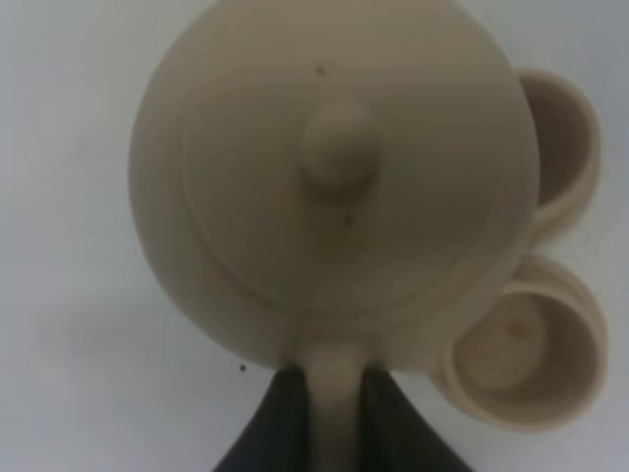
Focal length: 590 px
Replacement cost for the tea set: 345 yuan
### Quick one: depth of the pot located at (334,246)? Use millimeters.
143mm, roughly.

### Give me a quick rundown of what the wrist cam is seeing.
A tan teapot with a round knob on its lid is seen from above and fills most of the view. Two small tan cups sit to its right on a pale surface. Dark gripper jaws come in from the bottom edge, around a part sticking out of the pot.

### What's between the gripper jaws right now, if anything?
The part sticking out of the teapot, likely its handle

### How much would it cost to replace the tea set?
Replacing the tea set would cost 345 yuan.

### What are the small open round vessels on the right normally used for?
Drinking tea

